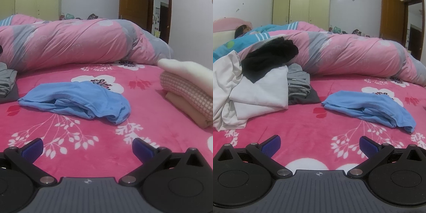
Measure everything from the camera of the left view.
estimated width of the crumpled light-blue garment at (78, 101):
10.1 cm
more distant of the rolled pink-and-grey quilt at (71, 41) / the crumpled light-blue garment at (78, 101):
the rolled pink-and-grey quilt
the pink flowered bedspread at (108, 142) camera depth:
30.3 cm
